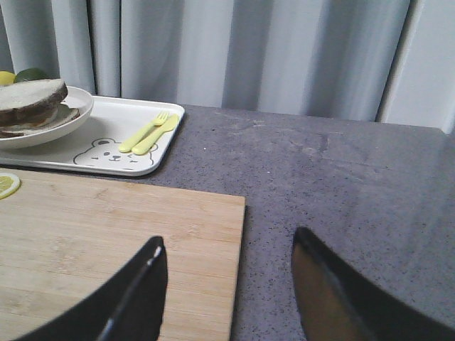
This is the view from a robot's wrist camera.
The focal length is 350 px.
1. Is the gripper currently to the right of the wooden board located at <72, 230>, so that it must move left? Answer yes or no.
Yes
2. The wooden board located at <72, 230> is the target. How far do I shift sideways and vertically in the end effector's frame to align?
6.4 in left and 4.8 in down
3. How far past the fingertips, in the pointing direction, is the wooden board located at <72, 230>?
Around 8.5 in
